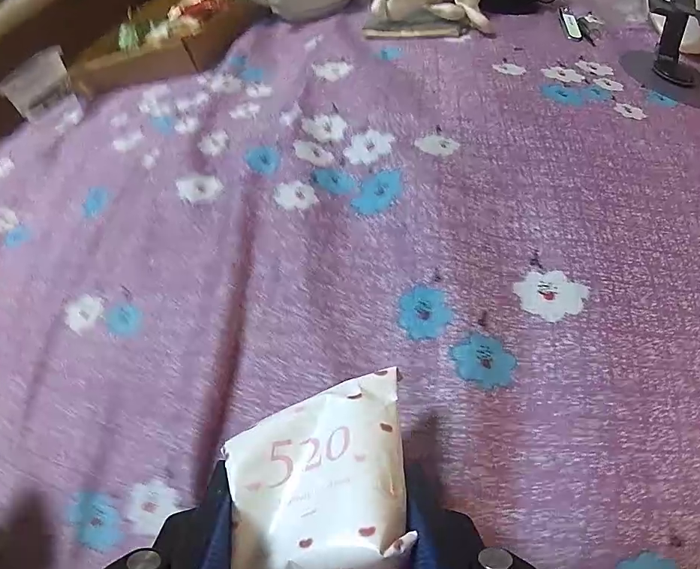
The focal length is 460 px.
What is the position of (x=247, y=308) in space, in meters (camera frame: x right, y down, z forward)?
(-0.042, 0.010, 0.187)

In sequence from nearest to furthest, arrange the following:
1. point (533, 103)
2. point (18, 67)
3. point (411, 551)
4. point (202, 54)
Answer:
point (411, 551), point (533, 103), point (202, 54), point (18, 67)

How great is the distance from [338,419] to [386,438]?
1.3 cm

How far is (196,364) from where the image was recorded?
17.6 cm

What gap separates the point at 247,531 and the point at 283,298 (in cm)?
10.9

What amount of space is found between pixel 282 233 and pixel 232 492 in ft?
0.440

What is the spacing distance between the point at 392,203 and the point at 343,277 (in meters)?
0.046

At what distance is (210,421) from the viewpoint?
15.9cm

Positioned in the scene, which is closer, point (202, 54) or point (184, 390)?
point (184, 390)

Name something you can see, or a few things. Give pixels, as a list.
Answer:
- black phone stand (678, 3)
- cardboard tray (169, 40)

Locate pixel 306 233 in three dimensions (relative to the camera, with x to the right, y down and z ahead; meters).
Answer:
(-0.019, -0.023, 0.207)

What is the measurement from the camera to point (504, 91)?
0.258m

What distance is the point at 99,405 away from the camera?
173 mm

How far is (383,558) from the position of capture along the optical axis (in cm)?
7.9

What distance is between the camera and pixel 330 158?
0.237 m

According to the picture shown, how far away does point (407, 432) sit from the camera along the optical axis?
14.5 centimetres

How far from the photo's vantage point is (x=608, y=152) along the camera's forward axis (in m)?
0.211
